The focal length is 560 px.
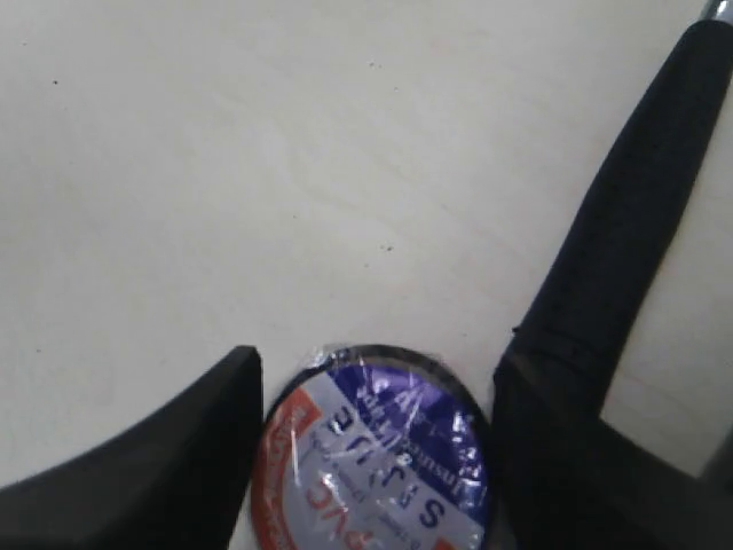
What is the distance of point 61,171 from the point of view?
0.593 ft

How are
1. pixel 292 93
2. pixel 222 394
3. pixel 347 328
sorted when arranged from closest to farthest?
1. pixel 222 394
2. pixel 347 328
3. pixel 292 93

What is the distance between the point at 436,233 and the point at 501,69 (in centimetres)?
6.5

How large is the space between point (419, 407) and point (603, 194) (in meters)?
0.080

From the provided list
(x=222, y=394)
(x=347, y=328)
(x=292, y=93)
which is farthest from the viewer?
(x=292, y=93)

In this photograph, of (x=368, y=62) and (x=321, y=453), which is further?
(x=368, y=62)

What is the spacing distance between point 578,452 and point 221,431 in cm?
5.3

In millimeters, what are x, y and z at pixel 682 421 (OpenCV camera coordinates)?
(72, 39, 131)

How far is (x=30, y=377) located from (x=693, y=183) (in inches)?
7.29

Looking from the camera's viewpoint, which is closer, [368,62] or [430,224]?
[430,224]

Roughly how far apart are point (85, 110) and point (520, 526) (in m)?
0.181

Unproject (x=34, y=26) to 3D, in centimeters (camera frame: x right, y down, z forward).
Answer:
(-12.5, -8.5, 21.6)

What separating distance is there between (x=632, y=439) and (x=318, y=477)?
0.073 meters

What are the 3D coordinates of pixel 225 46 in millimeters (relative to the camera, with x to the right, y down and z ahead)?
(-50, -73, 202)

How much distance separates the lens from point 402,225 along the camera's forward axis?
0.161 meters

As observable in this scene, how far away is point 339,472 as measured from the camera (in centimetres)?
10.7

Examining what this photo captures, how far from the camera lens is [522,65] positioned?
18.5 cm

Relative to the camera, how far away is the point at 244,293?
0.508ft

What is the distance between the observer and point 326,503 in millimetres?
105

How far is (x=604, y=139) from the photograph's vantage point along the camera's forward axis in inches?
6.65

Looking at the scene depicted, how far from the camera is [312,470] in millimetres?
108

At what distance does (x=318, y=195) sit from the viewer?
168mm
